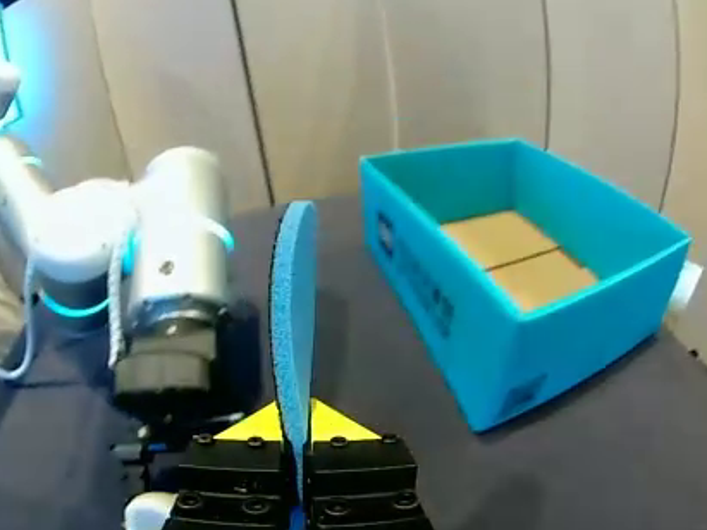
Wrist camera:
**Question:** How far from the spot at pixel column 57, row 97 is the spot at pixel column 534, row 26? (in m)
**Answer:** roughly 2.34 m

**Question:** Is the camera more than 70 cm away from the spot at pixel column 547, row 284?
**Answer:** No

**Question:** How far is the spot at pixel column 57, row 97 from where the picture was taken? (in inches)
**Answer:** Depth: 47 in.

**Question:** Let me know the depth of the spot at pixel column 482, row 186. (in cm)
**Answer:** Roughly 59 cm.

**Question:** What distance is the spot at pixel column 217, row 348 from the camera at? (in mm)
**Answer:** It's roughly 237 mm from the lens.

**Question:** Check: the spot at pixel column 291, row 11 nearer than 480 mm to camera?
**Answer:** No

